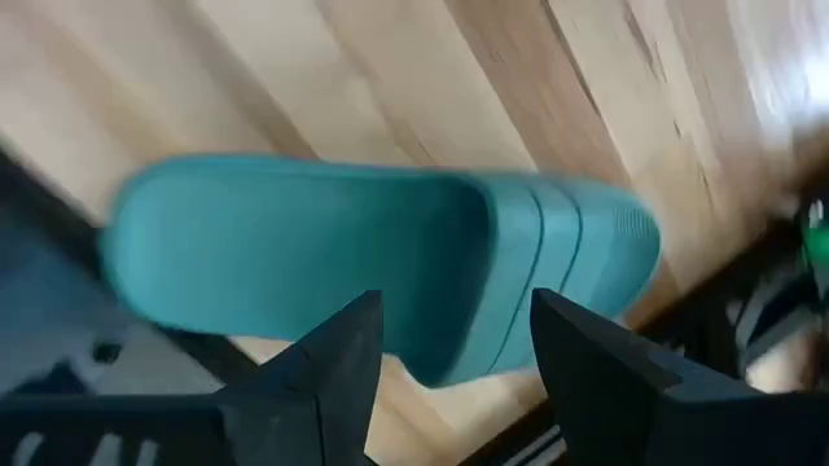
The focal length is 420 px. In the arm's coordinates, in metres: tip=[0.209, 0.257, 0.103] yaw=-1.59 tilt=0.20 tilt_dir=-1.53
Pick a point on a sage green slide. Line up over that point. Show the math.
Sage green slide: pixel (387, 259)
Spot straight below the gripper: (399, 205)
Gap right in the image ≈ -0.006 m
Gap up in the image ≈ -0.027 m
Image right, in the arm's axes = (cos(yaw), sin(yaw)) = (cos(-1.59), sin(-1.59)) = (-0.019, -1.000)
Image up, in the arm's axes = (-sin(yaw), cos(yaw)) = (1.000, -0.019)
Move = gap right × image right + gap up × image up = -0.006 × (-0.019, -1.000) + (-0.027) × (1.000, -0.019) = (-0.027, 0.007) m
New position = tip + move = (0.209, 0.257) + (-0.027, 0.007) = (0.182, 0.264) m
Distance to move = √((-0.027)² + 0.007²) = 0.028 m
Lined up before the move (within 0.02 m)? 0.028 ≥ 0.02, so no
